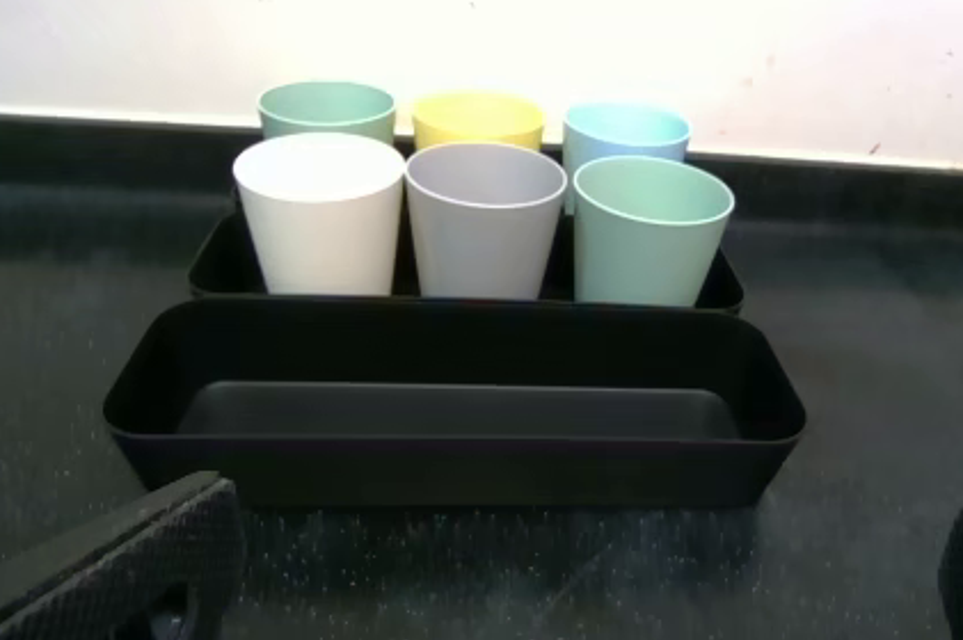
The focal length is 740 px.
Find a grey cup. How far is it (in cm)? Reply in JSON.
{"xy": [474, 177], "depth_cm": 37.3}
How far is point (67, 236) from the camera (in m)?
0.43
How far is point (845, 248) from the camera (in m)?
0.52
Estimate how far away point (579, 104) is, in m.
0.44
